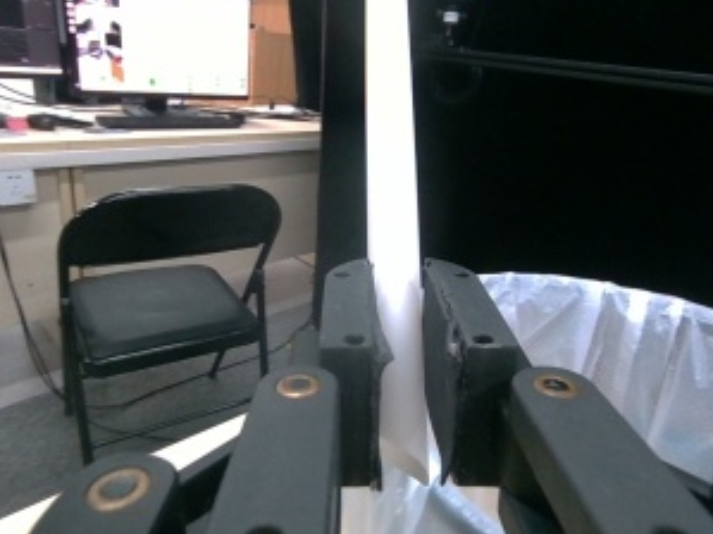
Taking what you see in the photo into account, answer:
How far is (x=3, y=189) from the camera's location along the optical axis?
1242 mm

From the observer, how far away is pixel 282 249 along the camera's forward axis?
203.8cm

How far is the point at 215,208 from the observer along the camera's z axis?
103.8cm

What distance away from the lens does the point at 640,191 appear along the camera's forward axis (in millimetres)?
1287

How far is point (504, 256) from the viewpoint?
63.17 inches

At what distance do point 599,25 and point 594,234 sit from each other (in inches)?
20.65

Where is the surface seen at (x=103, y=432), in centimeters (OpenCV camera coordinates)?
(-69.1, 45.4, 139.4)

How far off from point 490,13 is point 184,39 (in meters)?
1.011

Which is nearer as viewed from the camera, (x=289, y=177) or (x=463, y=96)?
(x=463, y=96)

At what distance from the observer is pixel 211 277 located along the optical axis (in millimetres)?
1405

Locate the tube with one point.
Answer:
[394,165]

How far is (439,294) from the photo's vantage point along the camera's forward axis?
9.3 cm

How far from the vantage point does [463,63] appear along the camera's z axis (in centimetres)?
157.8

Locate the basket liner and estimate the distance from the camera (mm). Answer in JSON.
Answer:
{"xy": [664, 365], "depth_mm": 303}

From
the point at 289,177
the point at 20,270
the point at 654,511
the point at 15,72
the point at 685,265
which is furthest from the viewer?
the point at 289,177

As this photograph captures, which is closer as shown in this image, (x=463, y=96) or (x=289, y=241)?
(x=463, y=96)

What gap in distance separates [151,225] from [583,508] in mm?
1034

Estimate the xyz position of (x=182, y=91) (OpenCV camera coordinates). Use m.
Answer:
(-0.617, -0.621, 1.824)

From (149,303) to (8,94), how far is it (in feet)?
3.271
